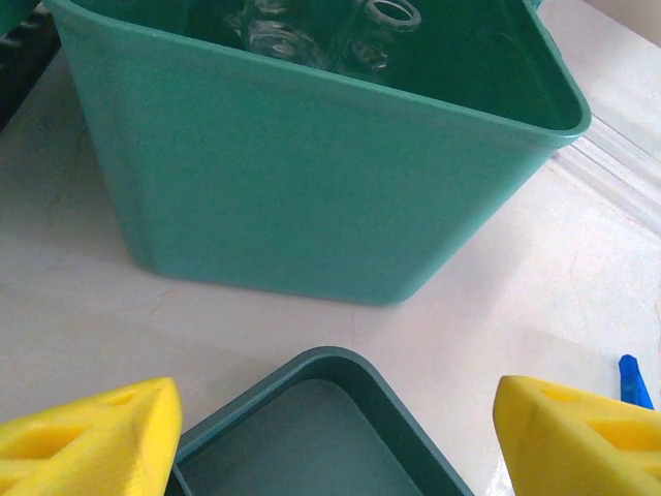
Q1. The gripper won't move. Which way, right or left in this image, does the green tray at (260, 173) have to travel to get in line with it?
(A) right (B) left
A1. (A) right

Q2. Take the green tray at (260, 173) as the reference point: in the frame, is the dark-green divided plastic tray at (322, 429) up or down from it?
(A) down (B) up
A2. (A) down

